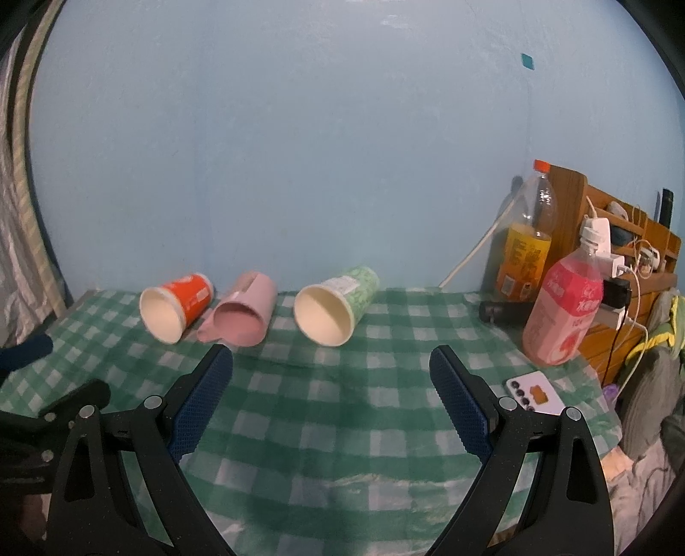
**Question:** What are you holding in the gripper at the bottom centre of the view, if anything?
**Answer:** I'm not holding anything in it.

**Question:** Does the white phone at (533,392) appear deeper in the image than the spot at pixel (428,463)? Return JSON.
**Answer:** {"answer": true}

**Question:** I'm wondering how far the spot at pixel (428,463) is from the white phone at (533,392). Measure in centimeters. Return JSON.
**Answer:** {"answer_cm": 17.3}

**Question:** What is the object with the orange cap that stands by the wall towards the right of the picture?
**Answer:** It is a clear plastic bottle with an orange and yellow label.

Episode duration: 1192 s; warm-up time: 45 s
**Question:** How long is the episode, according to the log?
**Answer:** 1192 s

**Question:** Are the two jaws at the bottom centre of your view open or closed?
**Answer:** They are open, with a wide gap between them.

